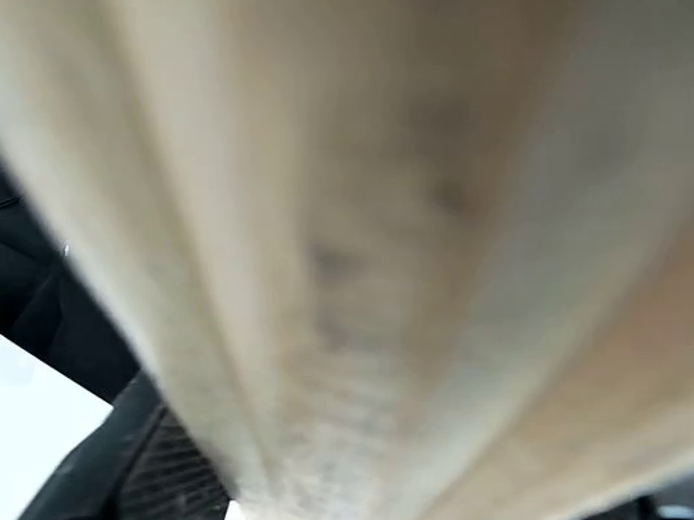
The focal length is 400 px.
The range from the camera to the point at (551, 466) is 5.9 cm.
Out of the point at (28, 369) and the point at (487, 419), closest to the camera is the point at (487, 419).
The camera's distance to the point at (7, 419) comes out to 50.5 cm.
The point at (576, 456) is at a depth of 5.8 cm.
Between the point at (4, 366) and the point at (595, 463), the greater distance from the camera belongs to the point at (4, 366).
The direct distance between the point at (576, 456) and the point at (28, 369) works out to 78.9 cm.
